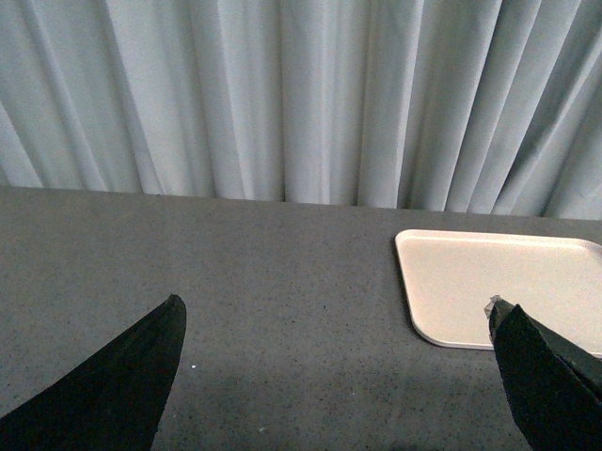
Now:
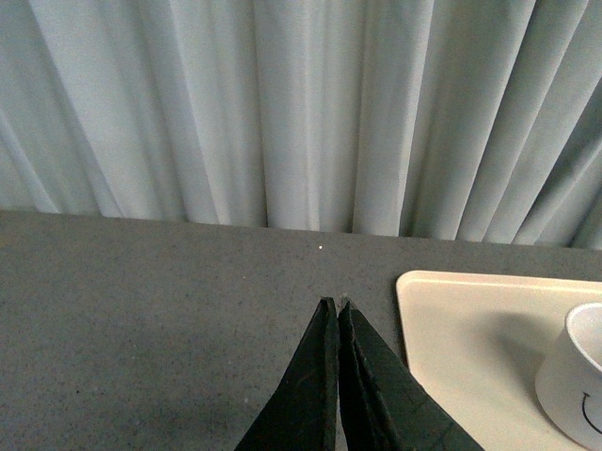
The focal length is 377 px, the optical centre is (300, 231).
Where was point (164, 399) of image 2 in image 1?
[218, 312]
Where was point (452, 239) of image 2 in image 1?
[442, 210]
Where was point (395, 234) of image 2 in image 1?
[394, 206]
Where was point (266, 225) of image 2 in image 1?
[284, 200]
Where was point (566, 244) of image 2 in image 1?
[537, 215]
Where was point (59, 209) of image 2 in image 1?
[108, 188]
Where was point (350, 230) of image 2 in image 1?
[356, 204]
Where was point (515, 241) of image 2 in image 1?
[494, 212]
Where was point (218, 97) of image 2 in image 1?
[249, 90]
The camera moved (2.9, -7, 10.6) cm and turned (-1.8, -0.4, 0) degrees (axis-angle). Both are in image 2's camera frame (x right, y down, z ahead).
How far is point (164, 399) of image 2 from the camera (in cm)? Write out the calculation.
In image 1: (218, 312)
Lens distortion: small
Without the rotation = (218, 312) rotated by (1.8, 0.4, 0) degrees = (221, 300)
Parallax in y = 300 - 399 = -99 px
Pixels from centre = 300 - 231 = 69 px
Depth = (focal length × move down - pixels from centre × move ahead) / parallax = (377 × (-7) - 69 × 10.6) / (-99) = (-2639 - 731.4) / (-99) = -3370.4 / (-99) = 34.0 cm
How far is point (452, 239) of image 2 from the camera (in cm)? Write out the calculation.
In image 1: (442, 210)
Lens distortion: small
Without the rotation = (442, 210) rotated by (1.8, 0.4, 0) degrees = (445, 198)
Parallax in y = 198 - 239 = -41 px
Pixels from centre = 198 - 231 = -33 px
Depth = (focal length × move down - pixels from centre × move ahead) / parallax = (377 × (-7) - (-33) × 10.6) / (-41) = (-2639 - (-349.8)) / (-41) = -2289.2 / (-41) = 55.8 cm
